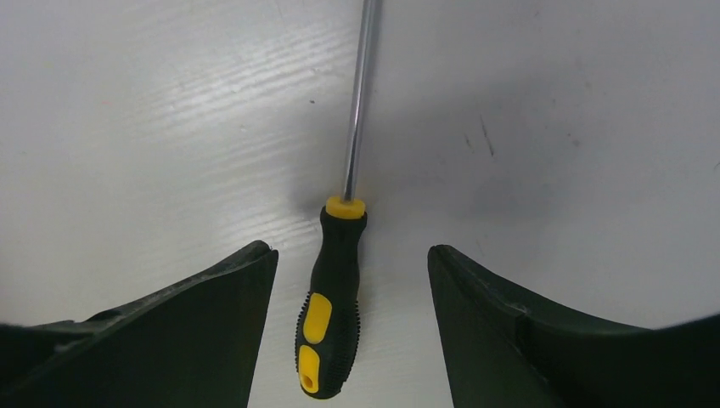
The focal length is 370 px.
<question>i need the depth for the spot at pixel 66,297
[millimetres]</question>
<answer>about 203 millimetres</answer>
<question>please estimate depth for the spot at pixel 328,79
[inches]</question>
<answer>about 6.0 inches</answer>
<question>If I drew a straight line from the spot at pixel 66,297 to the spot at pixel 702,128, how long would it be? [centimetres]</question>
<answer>about 32.2 centimetres</answer>
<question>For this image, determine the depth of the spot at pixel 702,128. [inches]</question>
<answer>about 5.9 inches</answer>
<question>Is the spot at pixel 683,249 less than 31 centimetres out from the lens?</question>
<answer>yep</answer>
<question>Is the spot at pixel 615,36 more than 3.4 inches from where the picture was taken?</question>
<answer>yep</answer>
